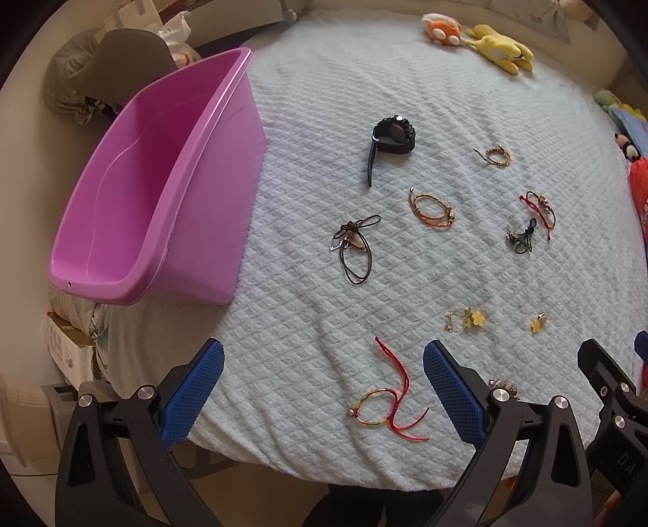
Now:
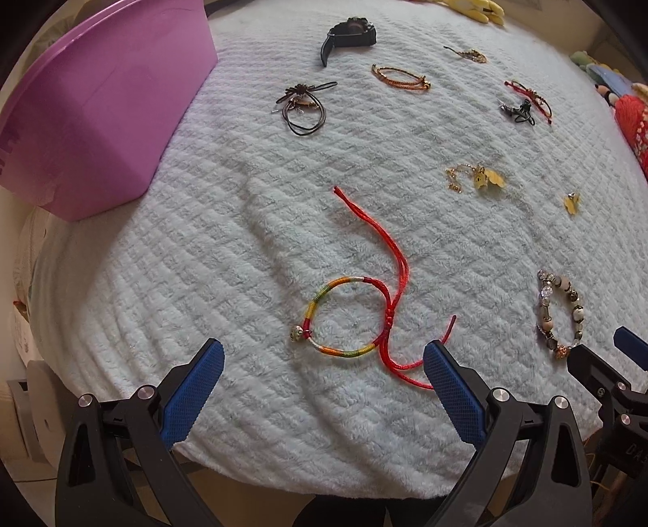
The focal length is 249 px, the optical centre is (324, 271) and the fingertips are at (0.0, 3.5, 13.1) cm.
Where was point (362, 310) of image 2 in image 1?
[382, 401]
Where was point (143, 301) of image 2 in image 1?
[249, 385]
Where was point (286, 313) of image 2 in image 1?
[345, 402]
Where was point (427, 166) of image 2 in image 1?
[434, 312]
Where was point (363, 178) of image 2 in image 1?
[392, 326]
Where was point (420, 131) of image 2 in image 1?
[436, 279]
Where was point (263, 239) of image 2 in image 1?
[333, 362]
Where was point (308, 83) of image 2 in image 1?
[357, 214]
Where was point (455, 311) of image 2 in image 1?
[430, 403]
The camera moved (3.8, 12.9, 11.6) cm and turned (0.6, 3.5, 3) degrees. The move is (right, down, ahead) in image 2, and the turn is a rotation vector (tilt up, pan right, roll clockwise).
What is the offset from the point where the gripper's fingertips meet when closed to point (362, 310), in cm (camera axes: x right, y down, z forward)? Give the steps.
In image 1: (382, 401)
Lens distortion: too large to triangulate
Estimated depth ≈ 14.0 cm
Right of the camera = (x − centre x) × depth / focal length = (362 − 324) × 14.0 / 249 = 2.1 cm
Down from the camera = (y − centre y) × depth / focal length = (310 − 271) × 14.0 / 249 = 2.2 cm
Offset = (right, down, depth) − fingertips = (2.1, 2.2, 14.0) − (0.0, 3.5, 13.1) = (2.1, -1.3, 0.9) cm
Between the fingers? maybe
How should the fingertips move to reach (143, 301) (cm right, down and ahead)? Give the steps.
In image 1: (249, 385)
Lens distortion: too large to triangulate
Estimated depth ≈ 15.5 cm
Right of the camera ≈ -14.0 cm
Down from the camera ≈ 2.3 cm
Offset = (right, down, depth) − fingertips = (-14.0, 2.3, 15.5) − (0.0, 3.5, 13.1) = (-14.0, -1.2, 2.4) cm
Between the fingers? no
